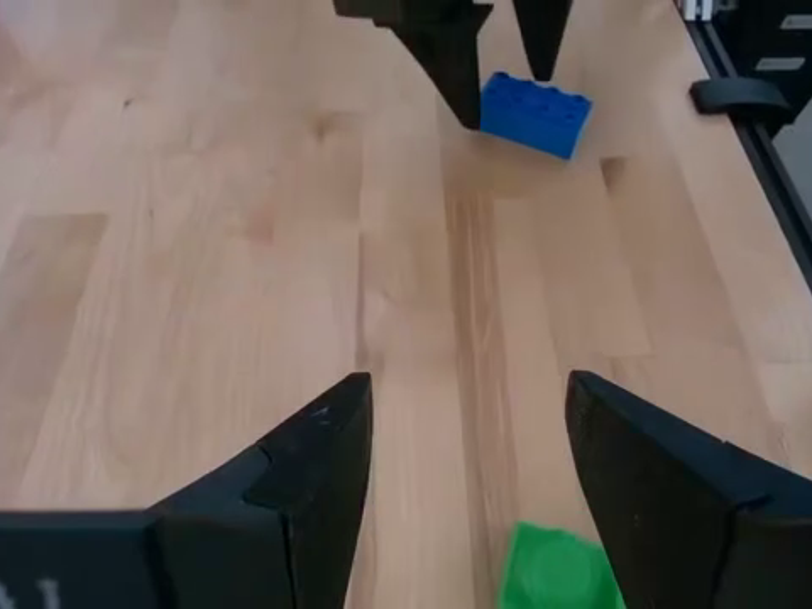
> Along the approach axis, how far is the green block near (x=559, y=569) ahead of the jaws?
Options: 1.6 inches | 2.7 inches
1.6 inches
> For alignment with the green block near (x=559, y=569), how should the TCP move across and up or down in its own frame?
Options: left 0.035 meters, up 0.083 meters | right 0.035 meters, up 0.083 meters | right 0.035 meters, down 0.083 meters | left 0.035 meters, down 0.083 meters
right 0.035 meters, down 0.083 meters
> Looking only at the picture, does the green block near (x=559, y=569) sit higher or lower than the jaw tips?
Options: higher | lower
lower
